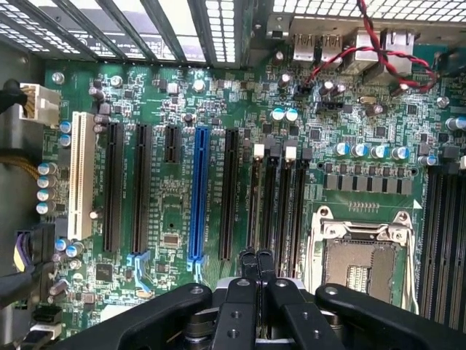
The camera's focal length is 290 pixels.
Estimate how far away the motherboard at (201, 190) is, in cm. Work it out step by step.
True size ≈ 26.9 cm
Edges: (47, 199), (427, 179)
Apparent size = √((427 − 47)² + (199 − 179)²) = 381 px
Depth = focal length × true size / apparent size = 290 × 26.9 / 381 = 20.5 cm
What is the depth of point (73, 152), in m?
0.188
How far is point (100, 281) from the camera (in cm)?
20.8
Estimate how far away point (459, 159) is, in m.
0.194
